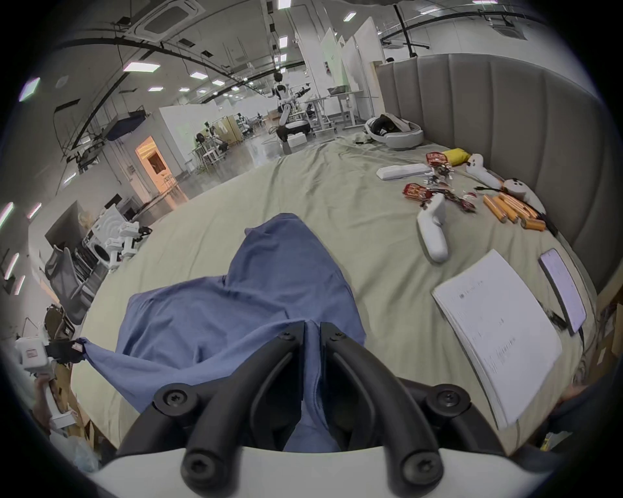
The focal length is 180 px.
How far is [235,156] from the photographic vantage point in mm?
4463

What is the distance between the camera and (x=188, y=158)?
5234mm

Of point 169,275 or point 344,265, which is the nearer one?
point 344,265

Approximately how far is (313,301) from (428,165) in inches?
18.81

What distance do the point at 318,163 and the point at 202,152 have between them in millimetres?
6329

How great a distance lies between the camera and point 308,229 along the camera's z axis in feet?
1.18

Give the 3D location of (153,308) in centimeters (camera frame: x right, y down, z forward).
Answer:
(-38.8, 14.5, 33.0)

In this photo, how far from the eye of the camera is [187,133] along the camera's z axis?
194.63 inches

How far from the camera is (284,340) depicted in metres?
0.09

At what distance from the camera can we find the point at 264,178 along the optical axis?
0.69 meters

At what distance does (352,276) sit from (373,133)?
2.173ft

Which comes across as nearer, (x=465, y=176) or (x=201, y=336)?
(x=201, y=336)

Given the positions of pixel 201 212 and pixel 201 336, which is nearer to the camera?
pixel 201 336

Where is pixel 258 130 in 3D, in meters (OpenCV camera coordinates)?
(-1.918, -4.319, 5.617)

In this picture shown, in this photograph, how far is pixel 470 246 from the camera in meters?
0.23

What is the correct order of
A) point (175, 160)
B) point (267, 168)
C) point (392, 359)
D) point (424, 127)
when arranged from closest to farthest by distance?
point (392, 359)
point (424, 127)
point (267, 168)
point (175, 160)

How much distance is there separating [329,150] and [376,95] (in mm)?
2683

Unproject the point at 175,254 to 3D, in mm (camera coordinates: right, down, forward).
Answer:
(-438, 18, 491)

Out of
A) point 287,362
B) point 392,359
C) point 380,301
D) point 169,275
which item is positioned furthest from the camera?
point 169,275

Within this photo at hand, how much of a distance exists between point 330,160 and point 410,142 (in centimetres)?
30.0

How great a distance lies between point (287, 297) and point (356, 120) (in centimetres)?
433.9

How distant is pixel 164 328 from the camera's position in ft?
0.92

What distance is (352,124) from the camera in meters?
3.20
